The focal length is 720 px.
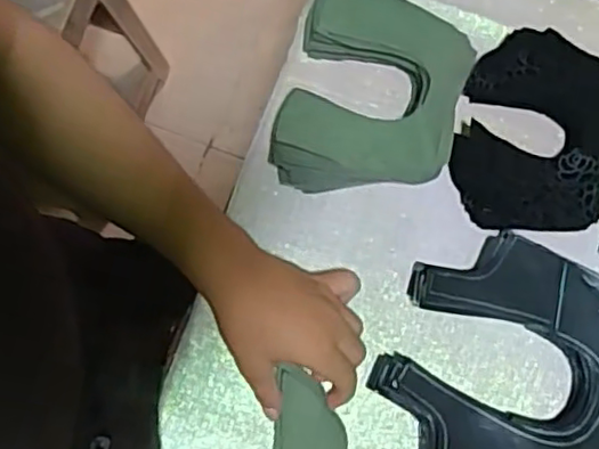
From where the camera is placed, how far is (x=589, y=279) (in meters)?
0.522

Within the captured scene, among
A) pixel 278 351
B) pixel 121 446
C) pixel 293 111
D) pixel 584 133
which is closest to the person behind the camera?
pixel 121 446

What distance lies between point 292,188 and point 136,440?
231 mm

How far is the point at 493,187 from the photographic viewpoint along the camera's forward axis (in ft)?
1.819

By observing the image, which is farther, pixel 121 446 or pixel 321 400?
pixel 321 400

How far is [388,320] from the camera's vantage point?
1.788 ft

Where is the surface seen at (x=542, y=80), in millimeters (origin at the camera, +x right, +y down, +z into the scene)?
(196, -117, 566)

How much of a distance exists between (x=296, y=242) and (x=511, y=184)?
0.573ft

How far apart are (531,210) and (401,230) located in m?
0.102

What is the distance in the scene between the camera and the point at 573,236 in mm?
564

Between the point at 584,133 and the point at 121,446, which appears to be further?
the point at 584,133

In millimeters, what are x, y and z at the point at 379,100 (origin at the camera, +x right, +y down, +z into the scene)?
(67, -103, 592)

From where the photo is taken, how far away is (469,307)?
52.8cm

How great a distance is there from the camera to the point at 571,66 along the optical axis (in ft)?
1.847

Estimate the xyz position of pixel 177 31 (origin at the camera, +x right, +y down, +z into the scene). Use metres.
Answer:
(-0.236, -0.376, 1.407)

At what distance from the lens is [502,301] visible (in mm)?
528

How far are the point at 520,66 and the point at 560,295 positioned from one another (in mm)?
185

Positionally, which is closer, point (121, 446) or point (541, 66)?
point (121, 446)

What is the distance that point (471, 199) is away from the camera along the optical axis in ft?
1.832

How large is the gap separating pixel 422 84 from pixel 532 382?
241mm

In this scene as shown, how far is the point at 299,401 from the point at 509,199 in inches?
8.75

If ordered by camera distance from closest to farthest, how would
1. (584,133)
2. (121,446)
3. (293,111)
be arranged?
(121,446) < (293,111) < (584,133)

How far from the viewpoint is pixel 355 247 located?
56.2 centimetres
